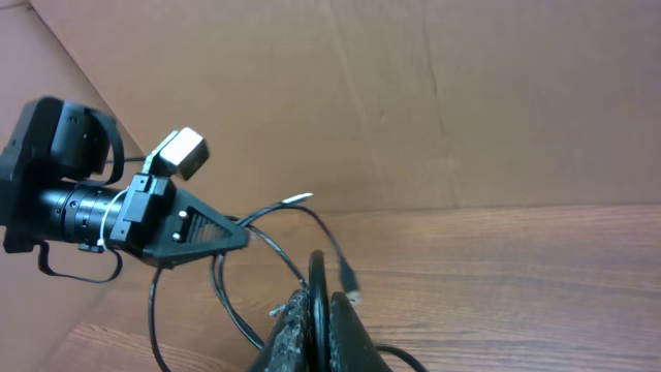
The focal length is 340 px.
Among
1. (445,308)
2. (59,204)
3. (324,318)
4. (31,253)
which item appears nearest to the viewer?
(324,318)

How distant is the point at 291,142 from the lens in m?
0.720

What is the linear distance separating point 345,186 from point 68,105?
20.73 inches

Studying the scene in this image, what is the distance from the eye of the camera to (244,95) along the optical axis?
2.251 ft

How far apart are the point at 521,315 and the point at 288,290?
1.326 ft

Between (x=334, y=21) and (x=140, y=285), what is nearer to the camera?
(x=334, y=21)

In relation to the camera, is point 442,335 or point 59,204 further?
point 442,335

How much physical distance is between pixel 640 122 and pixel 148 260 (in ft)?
2.121

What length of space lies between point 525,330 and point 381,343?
201 millimetres

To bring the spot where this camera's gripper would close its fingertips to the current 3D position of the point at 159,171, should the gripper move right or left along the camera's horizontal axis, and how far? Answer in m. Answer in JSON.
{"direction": "left", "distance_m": 0.173}

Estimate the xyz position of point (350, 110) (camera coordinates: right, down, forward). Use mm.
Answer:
(42, -137, 621)

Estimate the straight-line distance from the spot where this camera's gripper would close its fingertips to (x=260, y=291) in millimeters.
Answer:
643

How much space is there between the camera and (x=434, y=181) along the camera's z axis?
655 mm

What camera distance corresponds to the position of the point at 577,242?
0.522 meters

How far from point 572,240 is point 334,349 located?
60.5 cm

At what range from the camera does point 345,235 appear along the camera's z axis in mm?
732

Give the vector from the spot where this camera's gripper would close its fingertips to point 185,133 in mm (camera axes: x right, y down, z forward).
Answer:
(-149, -88, 255)

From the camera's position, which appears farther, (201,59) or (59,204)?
(201,59)

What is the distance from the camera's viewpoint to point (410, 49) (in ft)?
1.686

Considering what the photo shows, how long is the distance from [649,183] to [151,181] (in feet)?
2.264

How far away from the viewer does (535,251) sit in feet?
1.760

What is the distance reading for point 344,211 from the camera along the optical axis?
799mm

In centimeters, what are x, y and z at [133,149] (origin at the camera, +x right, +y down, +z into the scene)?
(-56.2, -10.2, 96.6)

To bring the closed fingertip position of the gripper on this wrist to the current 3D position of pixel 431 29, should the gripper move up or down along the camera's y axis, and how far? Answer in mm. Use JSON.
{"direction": "up", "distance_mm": 261}

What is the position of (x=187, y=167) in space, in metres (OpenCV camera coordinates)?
(-0.149, -0.018, 0.356)

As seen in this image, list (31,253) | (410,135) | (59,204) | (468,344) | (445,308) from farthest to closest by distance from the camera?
(31,253), (410,135), (445,308), (468,344), (59,204)

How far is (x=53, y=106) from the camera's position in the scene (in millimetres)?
300
